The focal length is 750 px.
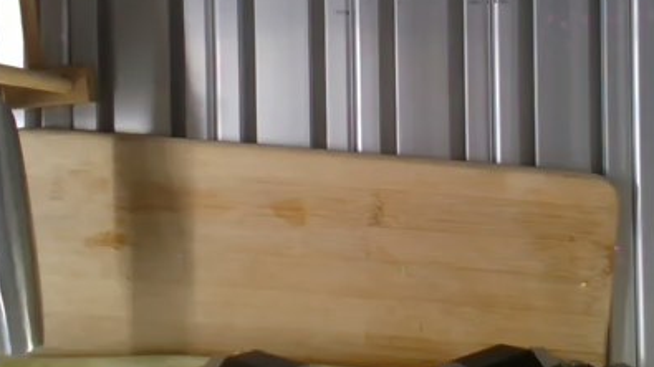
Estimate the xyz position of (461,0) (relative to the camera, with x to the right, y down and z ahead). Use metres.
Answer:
(0.076, -0.104, 0.415)

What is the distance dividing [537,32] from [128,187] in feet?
0.794

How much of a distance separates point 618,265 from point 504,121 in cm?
10.4

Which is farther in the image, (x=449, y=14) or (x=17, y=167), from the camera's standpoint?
(x=449, y=14)

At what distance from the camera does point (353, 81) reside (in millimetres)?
422

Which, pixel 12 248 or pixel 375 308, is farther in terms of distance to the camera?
pixel 375 308

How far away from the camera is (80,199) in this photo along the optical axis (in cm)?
41.7

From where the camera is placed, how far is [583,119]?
0.413 m

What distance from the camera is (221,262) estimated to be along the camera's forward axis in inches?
16.27

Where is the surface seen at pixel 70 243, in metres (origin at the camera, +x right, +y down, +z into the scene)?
(-0.137, 0.032, 0.419)

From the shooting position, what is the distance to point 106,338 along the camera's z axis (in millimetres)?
420

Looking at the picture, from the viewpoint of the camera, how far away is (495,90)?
0.416 metres

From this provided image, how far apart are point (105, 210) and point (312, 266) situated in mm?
115

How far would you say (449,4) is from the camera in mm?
416

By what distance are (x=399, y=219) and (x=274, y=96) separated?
0.327 feet

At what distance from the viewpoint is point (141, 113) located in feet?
1.414

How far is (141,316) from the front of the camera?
418 millimetres

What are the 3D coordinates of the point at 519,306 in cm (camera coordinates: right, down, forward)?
(10.5, 6.7, 40.4)

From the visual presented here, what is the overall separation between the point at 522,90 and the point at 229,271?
19.2cm

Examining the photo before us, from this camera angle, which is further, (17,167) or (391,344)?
(391,344)

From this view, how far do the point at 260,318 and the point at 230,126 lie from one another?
0.353 feet
